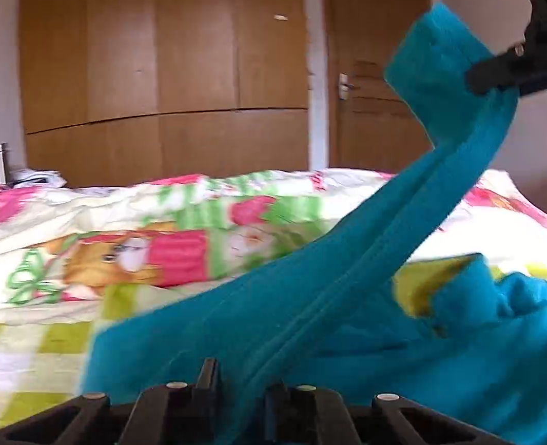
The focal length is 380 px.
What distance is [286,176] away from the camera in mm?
989

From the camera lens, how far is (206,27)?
6.122ft

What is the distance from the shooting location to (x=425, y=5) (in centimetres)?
252.6

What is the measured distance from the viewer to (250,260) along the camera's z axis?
1.458 ft

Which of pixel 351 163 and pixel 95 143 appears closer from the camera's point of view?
pixel 95 143

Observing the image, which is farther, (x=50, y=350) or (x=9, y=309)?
(x=9, y=309)

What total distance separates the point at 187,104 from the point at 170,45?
355mm

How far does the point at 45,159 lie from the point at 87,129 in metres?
0.309

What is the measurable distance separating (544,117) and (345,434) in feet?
7.780

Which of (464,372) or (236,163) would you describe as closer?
(464,372)

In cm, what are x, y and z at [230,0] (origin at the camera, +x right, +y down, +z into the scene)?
(-20.1, -123.5, 184.5)

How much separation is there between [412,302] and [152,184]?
607 millimetres

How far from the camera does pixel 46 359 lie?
280 mm

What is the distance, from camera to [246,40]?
6.309 ft

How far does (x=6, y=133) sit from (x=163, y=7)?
1.074m

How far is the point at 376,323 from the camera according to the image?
29.0 centimetres

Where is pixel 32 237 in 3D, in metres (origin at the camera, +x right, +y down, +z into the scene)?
(-0.421, 0.013, 0.577)

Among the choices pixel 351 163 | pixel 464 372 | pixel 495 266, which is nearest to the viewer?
pixel 464 372

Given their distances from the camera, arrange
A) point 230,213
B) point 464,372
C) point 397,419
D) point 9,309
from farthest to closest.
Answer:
point 230,213 → point 9,309 → point 464,372 → point 397,419

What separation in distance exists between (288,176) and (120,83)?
137.6 centimetres

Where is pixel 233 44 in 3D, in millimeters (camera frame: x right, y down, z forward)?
(-193, -976, 1917)

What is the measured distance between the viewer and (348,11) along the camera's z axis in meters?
2.460

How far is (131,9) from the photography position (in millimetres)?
1763
